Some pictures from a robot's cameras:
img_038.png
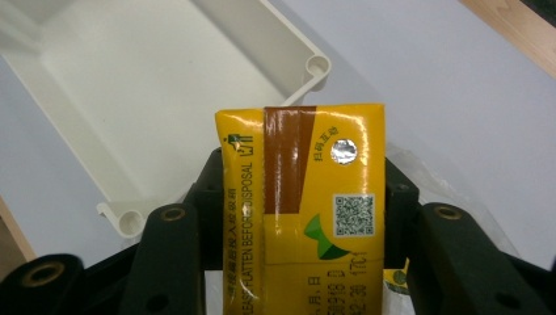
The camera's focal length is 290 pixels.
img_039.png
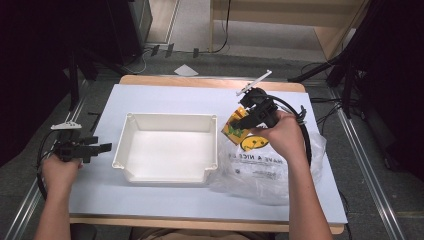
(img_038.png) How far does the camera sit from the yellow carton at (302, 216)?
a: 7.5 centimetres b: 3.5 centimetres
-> a
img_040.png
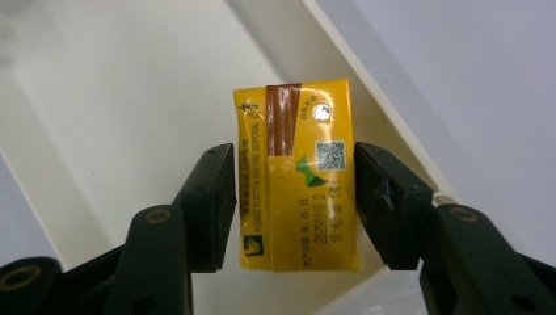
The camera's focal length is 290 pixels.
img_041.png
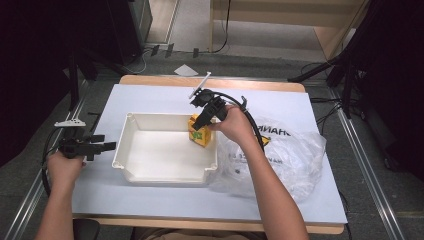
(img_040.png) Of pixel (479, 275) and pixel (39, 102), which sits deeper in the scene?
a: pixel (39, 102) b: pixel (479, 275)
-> a
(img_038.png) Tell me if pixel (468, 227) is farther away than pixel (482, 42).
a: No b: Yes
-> a
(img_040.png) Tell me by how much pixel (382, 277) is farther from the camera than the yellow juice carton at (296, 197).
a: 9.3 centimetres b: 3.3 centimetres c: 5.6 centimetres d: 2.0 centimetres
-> a
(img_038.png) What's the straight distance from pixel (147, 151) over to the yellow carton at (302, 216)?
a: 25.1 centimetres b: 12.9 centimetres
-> a
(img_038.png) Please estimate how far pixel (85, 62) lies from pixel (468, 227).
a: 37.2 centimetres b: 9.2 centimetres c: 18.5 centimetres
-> a
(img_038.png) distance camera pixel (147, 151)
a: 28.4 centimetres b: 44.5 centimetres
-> a
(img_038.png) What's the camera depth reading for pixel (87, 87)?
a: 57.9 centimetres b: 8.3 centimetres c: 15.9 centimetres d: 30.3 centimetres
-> d
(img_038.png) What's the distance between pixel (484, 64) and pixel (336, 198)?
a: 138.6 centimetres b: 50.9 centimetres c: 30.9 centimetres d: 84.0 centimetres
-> c
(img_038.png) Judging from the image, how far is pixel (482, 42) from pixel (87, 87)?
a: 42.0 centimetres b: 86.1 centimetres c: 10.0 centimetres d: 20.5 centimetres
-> a
